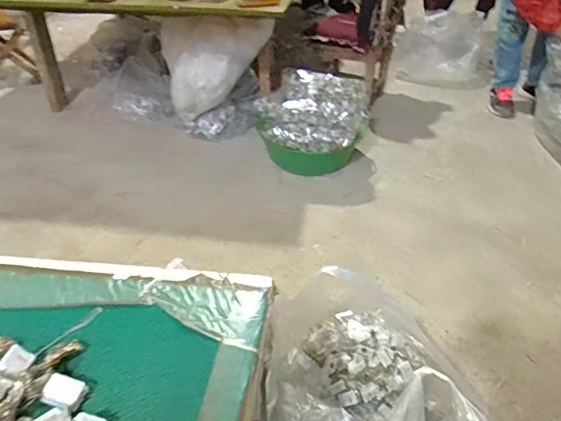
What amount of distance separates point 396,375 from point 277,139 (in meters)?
0.90

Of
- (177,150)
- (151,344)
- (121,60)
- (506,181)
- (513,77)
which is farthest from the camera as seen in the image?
(121,60)

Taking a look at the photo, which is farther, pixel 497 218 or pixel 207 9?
pixel 497 218

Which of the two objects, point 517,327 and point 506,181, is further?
point 506,181

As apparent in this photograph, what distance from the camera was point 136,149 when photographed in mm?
1717

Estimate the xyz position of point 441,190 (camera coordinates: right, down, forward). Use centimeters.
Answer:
(51.5, -6.3, 153.7)

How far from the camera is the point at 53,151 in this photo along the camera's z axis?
1.70 m

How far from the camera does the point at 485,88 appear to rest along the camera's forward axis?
2.03 metres

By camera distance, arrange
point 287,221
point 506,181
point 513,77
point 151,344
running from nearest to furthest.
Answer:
point 151,344, point 287,221, point 506,181, point 513,77

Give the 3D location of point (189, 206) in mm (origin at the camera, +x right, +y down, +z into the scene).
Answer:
(-287, -11, 1507)

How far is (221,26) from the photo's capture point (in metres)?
1.61

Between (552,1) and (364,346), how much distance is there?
1.34 m

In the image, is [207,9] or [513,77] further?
[513,77]

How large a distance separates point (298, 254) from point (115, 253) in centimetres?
50.5

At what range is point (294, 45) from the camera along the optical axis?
2.29 m

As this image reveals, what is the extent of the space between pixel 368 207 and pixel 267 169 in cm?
40.5

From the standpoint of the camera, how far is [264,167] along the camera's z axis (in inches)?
66.71

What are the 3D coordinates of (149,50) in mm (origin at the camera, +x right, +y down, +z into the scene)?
(-580, -707, 2121)

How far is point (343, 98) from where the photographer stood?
1440 mm

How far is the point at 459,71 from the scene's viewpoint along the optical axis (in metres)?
2.17

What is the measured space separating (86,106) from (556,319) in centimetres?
188.3

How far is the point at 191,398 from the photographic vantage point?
1.164ft

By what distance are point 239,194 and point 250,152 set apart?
25.2cm
